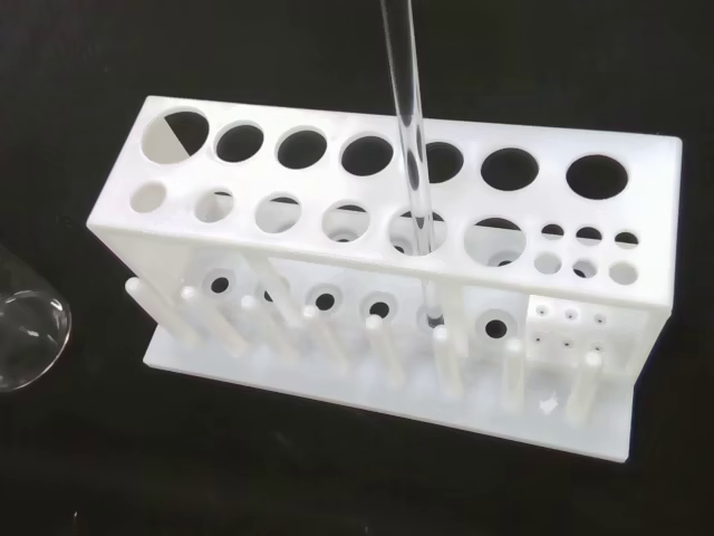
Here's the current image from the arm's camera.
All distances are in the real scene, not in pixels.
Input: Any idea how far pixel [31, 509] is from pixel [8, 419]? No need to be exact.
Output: 5 cm
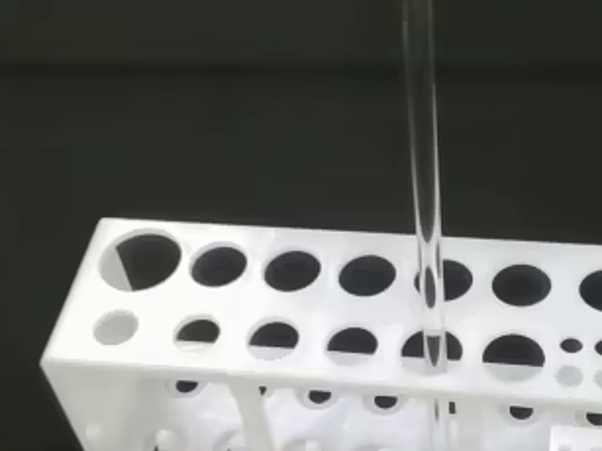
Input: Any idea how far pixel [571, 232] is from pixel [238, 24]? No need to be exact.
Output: 25 cm
